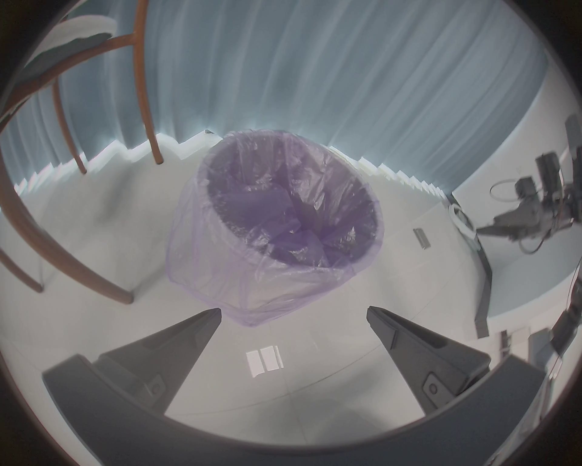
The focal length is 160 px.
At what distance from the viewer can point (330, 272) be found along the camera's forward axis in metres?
0.13

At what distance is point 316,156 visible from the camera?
0.23m

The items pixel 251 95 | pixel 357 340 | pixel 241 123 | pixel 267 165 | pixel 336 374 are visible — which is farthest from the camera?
pixel 241 123

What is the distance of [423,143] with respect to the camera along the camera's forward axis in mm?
686

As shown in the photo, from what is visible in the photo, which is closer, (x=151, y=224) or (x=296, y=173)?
(x=296, y=173)

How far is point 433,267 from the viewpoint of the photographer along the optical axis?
58.6 centimetres

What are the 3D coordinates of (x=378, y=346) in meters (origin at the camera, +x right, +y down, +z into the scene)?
(0.235, 0.302, 0.330)

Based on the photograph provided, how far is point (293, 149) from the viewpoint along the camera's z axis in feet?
0.74

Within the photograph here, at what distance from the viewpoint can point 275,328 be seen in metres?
0.30

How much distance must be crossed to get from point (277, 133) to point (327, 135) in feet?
1.69

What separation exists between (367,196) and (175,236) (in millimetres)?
401

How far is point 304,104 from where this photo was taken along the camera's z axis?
1.555ft

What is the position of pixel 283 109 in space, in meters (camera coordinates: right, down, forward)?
(-0.029, -0.439, 0.464)

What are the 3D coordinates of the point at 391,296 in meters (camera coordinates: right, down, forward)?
(0.319, 0.200, 0.425)

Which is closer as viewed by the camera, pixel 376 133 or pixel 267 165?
pixel 267 165

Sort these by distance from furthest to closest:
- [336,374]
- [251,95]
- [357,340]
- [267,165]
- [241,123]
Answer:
[241,123]
[251,95]
[357,340]
[336,374]
[267,165]

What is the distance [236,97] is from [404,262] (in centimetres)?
82.3

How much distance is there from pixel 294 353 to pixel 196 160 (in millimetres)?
628

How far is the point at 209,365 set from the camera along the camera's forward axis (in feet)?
0.71

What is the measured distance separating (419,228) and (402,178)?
482 millimetres

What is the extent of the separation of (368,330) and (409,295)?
24.0cm

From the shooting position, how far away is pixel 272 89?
1.399ft
